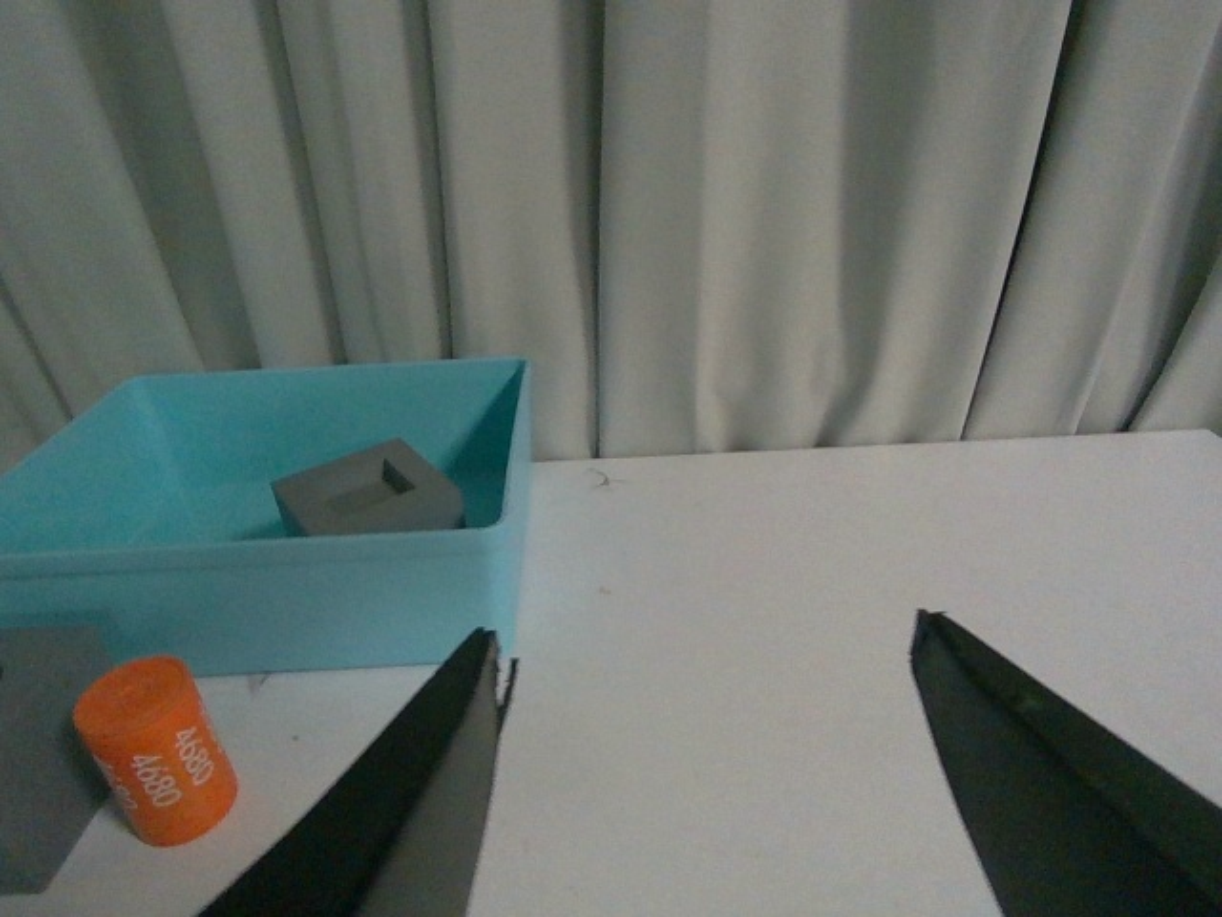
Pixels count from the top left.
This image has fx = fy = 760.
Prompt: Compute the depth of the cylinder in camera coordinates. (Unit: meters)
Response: Around 0.331 m.

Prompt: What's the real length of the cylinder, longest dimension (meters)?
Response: Around 0.092 m.

